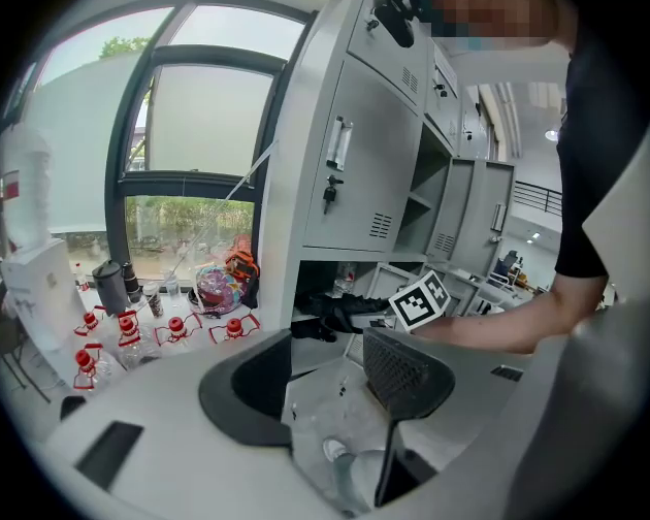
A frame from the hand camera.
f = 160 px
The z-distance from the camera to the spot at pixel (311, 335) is 64.5 cm.
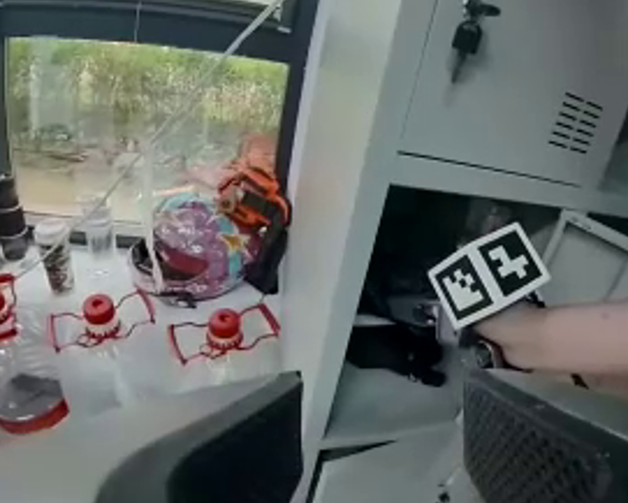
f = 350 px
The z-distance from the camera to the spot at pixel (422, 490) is 70.6 cm.
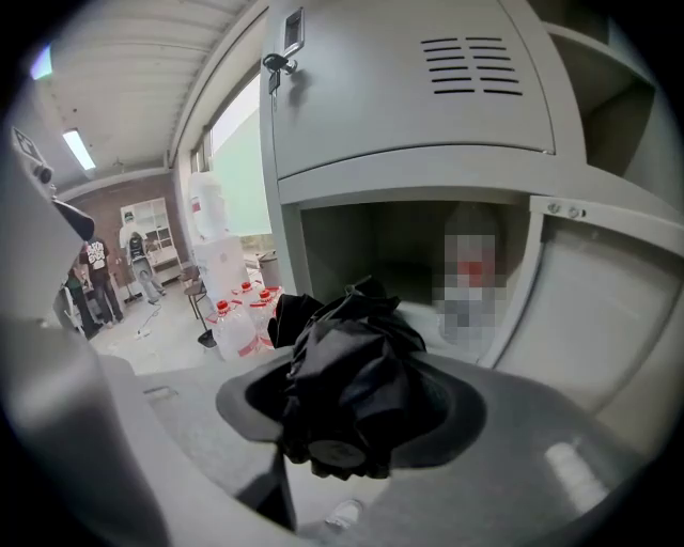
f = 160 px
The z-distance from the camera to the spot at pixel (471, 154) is 7.8 cm.
